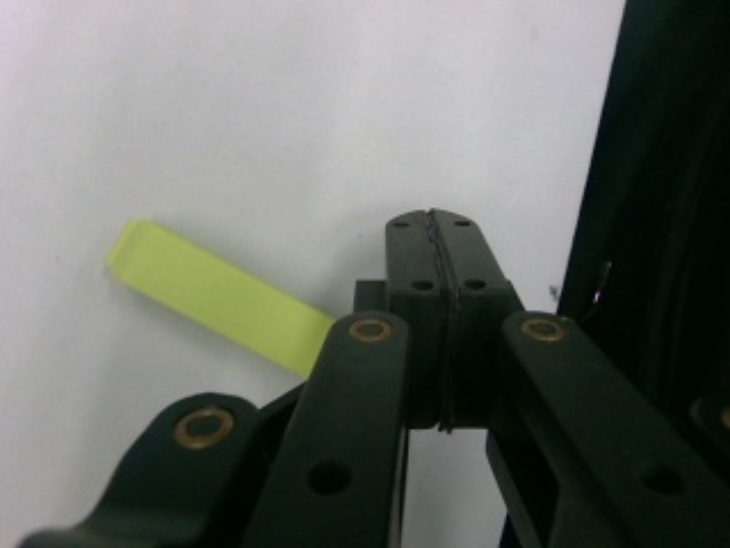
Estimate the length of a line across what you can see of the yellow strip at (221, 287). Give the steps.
Actual span ≈ 1.3 cm
Opposite edges: (203, 325), (233, 266)
Span in the image = √((233 - 203)² + (325 - 266)²) = 66 px
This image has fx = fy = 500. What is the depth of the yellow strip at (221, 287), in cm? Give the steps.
Depth = focal length × actual span / span in the image = 500 × 1.3 / 66 = 9.8 cm
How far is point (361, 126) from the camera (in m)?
0.112
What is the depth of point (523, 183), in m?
0.118
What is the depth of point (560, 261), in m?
0.118
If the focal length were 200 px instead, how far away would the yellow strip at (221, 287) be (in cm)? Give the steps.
Depth = focal length × actual span / span in the image = 200 × 1.3 / 66 = 3.9 cm
